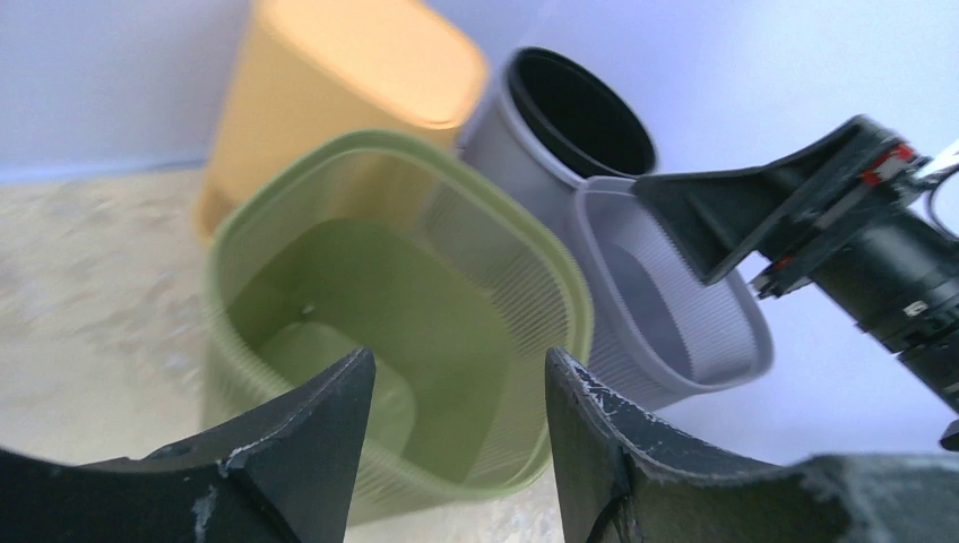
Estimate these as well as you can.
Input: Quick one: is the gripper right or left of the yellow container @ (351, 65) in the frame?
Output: right
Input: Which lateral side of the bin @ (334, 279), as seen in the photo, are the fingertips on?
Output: right
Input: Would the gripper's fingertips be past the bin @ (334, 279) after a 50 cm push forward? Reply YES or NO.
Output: YES
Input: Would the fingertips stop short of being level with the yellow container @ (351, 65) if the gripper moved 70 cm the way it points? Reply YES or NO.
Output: NO
